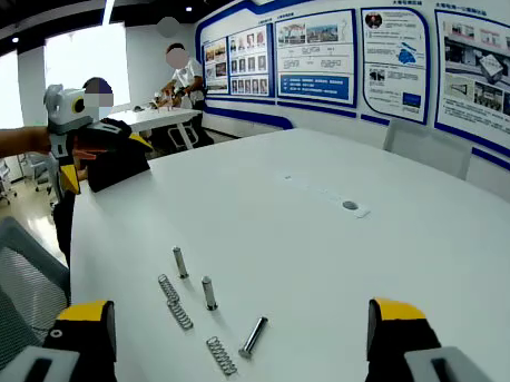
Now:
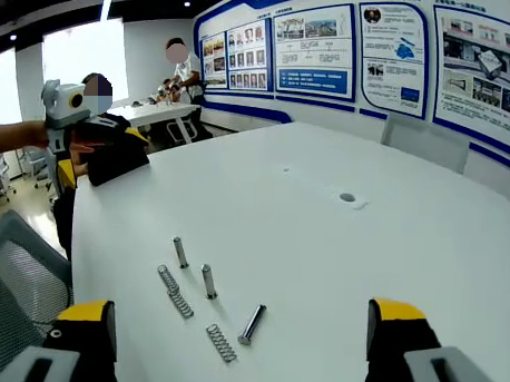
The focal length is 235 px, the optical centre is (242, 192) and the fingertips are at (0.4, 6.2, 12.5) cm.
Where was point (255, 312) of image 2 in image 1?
[256, 324]
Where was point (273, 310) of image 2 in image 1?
[274, 321]
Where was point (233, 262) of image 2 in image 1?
[233, 271]
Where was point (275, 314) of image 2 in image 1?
[276, 326]
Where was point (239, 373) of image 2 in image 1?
out of view
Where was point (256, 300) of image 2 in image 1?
[258, 312]
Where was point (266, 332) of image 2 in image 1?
[267, 345]
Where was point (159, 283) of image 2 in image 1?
[160, 293]
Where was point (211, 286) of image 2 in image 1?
[211, 298]
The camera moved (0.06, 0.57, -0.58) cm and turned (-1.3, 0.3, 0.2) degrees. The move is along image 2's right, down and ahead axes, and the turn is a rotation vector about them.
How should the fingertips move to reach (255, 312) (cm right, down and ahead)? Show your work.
In image 1: (256, 324)
Lens distortion: too large to triangulate
Estimated depth ≈ 27.0 cm
Right of the camera ≈ 1.6 cm
Down from the camera ≈ 15.1 cm
Offset = (right, down, depth) - fingertips = (1.6, 15.1, 27.0) - (0.4, 6.2, 12.5) = (1.2, 8.9, 14.5) cm
Between the fingers? no
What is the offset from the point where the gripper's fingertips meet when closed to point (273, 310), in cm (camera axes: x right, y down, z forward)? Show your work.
In image 1: (274, 321)
Lens distortion: too large to triangulate
Estimated depth ≈ 28.0 cm
Right of the camera ≈ 4.1 cm
Down from the camera ≈ 15.4 cm
Offset = (right, down, depth) - fingertips = (4.1, 15.4, 28.0) - (0.4, 6.2, 12.5) = (3.7, 9.2, 15.5) cm
Between the fingers? no
